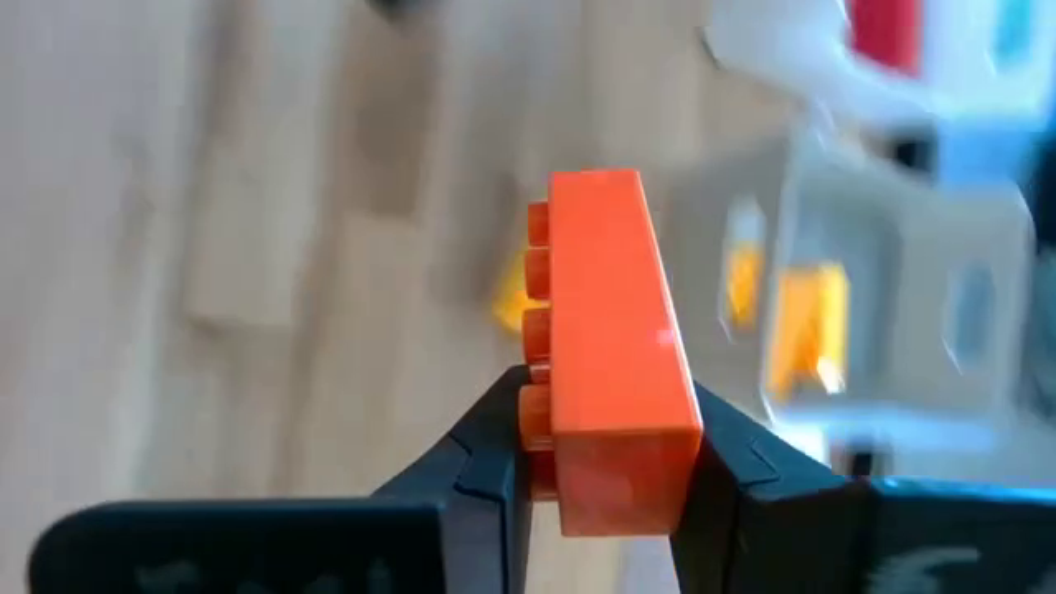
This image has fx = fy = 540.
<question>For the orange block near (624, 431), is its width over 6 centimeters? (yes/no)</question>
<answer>No.</answer>
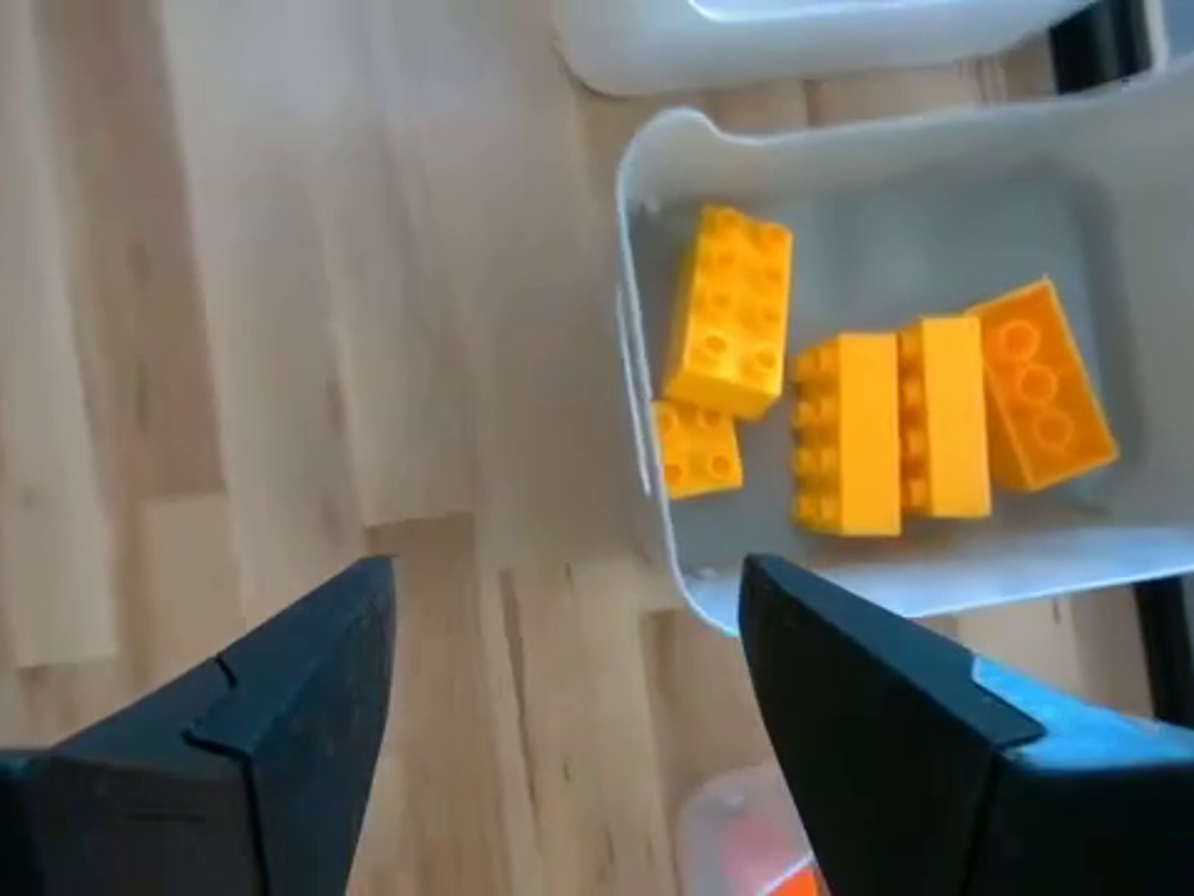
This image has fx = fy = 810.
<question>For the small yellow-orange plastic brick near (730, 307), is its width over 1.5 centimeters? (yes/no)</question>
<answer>Yes.</answer>
